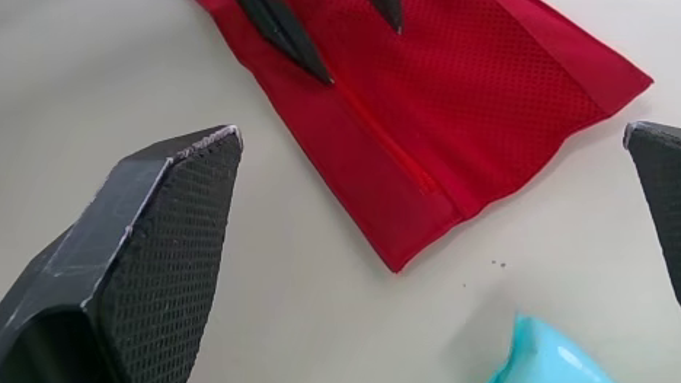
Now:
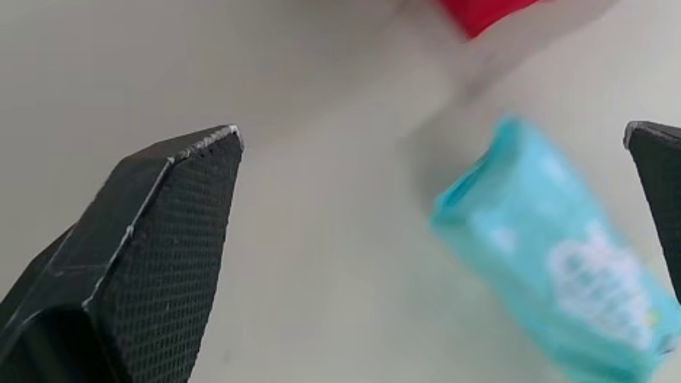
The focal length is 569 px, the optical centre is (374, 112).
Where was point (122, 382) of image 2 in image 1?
on the gripper
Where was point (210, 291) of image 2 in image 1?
on the gripper
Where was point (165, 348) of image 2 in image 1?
on the gripper
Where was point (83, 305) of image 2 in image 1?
on the gripper
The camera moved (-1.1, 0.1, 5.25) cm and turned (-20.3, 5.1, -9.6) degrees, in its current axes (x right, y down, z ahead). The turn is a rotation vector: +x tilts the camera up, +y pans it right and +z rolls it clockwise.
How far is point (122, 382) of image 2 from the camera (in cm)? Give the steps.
Same point in image 1: it moves with the camera, so can't triangulate
Depth ≈ 6.0 cm
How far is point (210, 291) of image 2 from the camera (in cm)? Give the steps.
Same point in image 1: it moves with the camera, so can't triangulate
Depth ≈ 8.6 cm
